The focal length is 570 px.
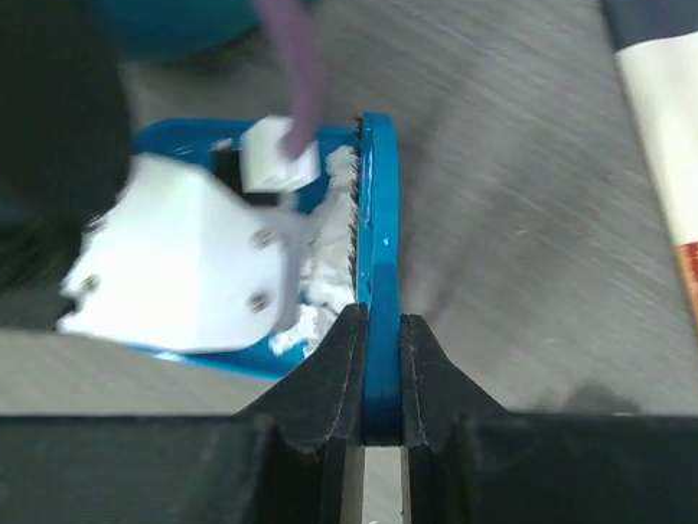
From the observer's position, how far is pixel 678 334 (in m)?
0.246

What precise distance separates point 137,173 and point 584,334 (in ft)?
0.659

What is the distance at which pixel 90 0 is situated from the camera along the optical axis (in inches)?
4.20

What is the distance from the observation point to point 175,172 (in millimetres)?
170

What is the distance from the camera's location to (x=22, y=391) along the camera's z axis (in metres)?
0.333

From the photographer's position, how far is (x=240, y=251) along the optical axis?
17.5 cm

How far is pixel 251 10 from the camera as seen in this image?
0.815 feet

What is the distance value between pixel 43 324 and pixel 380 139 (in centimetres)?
12.4

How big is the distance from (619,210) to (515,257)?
5.2cm

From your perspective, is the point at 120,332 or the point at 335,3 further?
the point at 335,3

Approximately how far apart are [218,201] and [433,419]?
0.113m

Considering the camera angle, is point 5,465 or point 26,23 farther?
point 26,23

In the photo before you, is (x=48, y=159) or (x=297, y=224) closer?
(x=48, y=159)

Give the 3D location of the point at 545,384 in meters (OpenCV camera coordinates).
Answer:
(0.093, 0.058, 0.261)

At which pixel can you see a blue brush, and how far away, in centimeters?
(380, 241), 14.8 centimeters

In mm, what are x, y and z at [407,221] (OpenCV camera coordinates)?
(29, -20, 275)

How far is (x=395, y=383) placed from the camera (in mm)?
115

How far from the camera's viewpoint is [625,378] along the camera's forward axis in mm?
252
